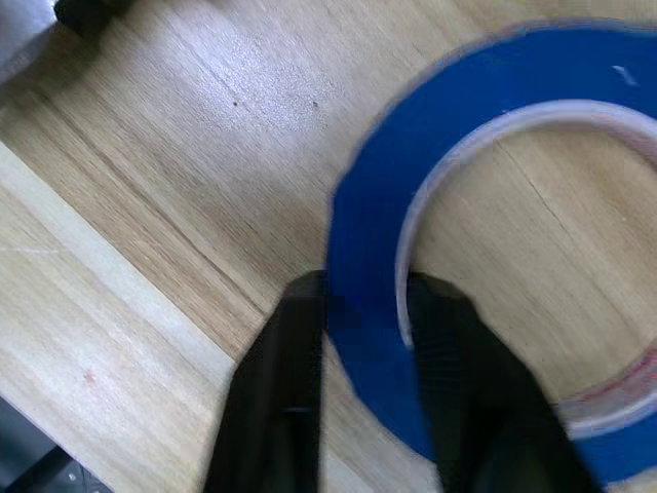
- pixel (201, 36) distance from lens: 99 millimeters
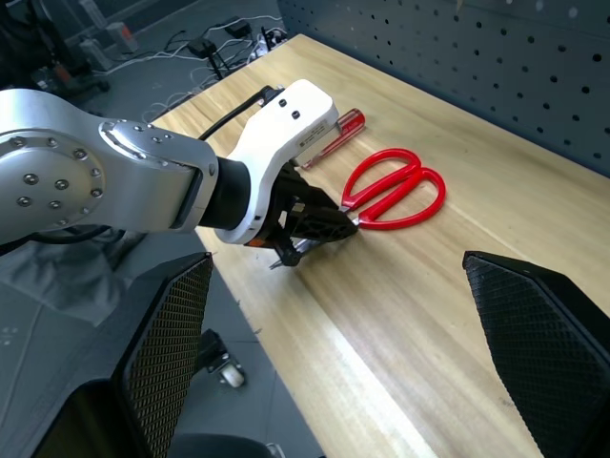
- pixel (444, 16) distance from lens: 326 millimeters
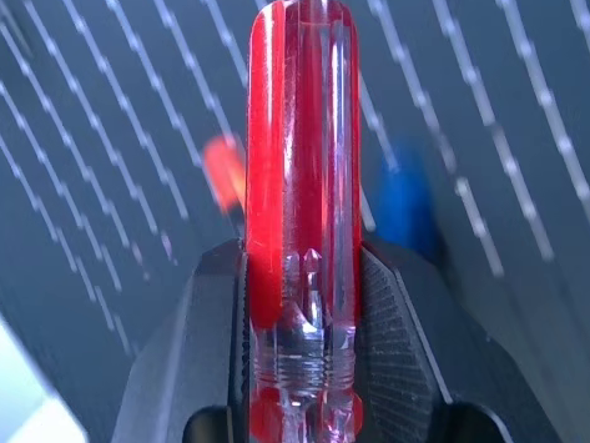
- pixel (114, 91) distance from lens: 245 millimeters
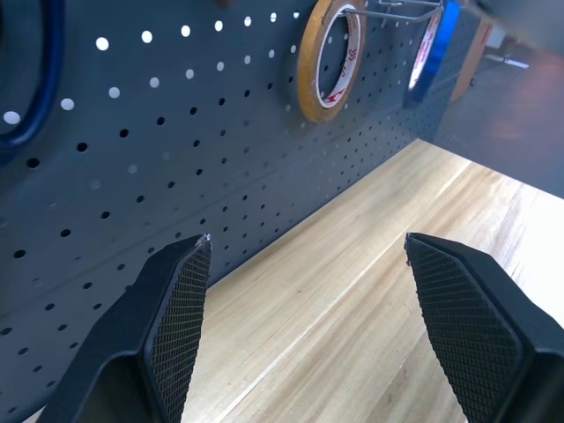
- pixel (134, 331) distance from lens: 61 millimeters
